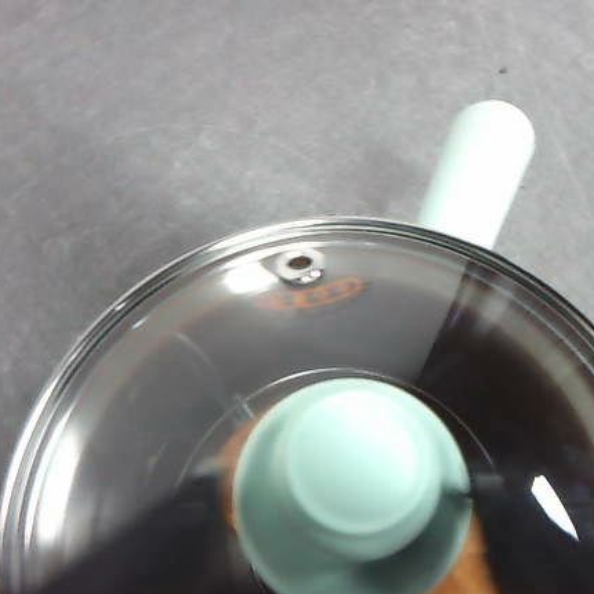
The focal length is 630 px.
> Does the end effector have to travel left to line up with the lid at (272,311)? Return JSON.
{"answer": true}
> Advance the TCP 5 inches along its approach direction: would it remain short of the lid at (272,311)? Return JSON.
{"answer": false}
